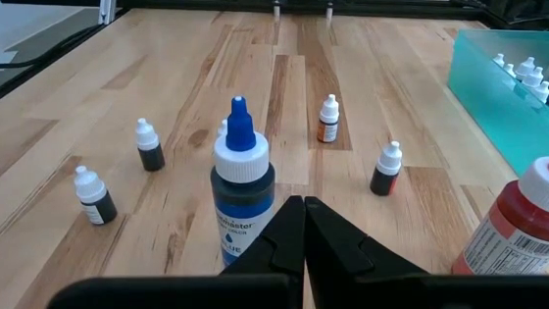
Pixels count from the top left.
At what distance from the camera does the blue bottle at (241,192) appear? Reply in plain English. Approximately 15.8cm.
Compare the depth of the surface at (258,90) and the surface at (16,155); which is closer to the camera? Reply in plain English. The surface at (16,155).
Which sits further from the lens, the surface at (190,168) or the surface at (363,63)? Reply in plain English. I'd go with the surface at (363,63).
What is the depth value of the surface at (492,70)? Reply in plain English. Approximately 31.7cm.
